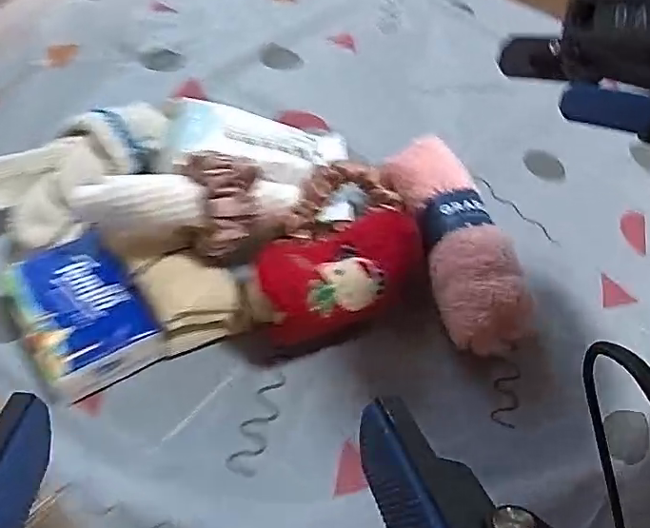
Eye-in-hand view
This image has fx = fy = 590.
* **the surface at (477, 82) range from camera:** 452 millimeters
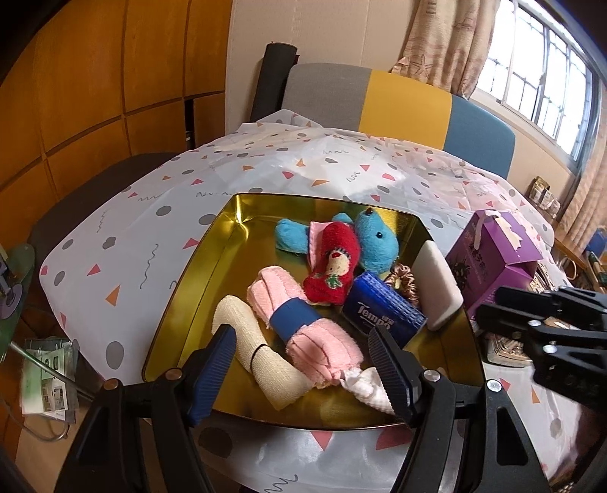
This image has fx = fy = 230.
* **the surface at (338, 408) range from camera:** 173 millimeters
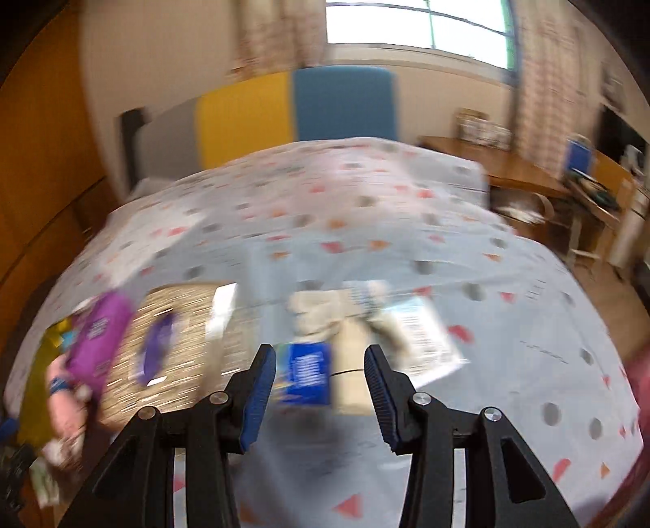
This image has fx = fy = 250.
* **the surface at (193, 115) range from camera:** 751 millimeters
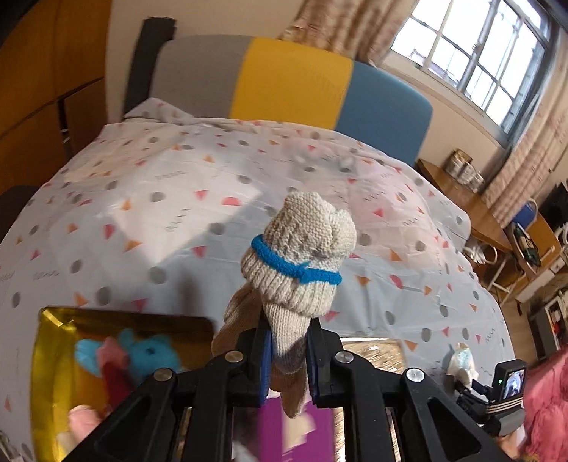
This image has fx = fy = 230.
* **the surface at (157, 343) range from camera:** 223 millimeters
